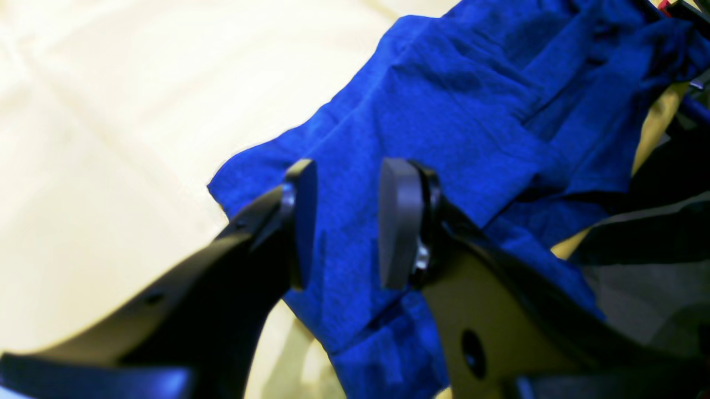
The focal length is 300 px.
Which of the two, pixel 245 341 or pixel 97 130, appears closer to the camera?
pixel 245 341

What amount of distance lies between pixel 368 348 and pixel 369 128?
12.3 centimetres

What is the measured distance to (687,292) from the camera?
1059 mm

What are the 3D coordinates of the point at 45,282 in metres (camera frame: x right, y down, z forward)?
(-0.179, 0.046, 0.168)

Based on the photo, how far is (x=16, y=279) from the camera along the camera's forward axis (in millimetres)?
166

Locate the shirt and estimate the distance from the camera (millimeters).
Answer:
(471, 122), 193 millimeters

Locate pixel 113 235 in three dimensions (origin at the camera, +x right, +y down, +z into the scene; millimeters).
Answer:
(-148, 19, 179)

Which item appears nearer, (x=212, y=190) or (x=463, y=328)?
(x=463, y=328)

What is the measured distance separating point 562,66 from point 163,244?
1.016 ft

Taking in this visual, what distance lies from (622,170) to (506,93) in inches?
4.22

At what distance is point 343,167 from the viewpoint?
0.17 m

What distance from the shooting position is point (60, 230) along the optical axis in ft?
0.58

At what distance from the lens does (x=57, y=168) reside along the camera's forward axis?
185mm

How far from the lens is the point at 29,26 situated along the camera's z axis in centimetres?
20.7

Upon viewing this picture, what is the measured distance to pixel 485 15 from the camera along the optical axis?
23.2 cm

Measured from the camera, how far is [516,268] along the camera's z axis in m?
0.07

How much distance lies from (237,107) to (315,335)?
0.16 m
